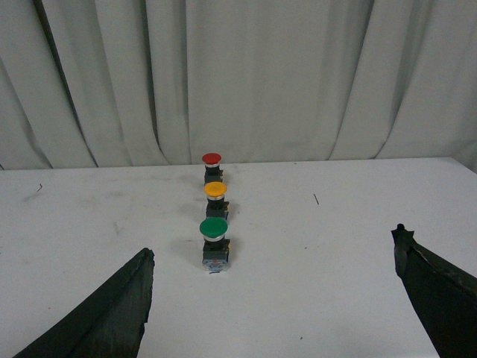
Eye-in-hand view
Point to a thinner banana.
Thinner banana not found.
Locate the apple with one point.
No apple visible.
Is the yellow button at [215, 193] less than 8 inches from where the fingers end? (Y/N)
N.
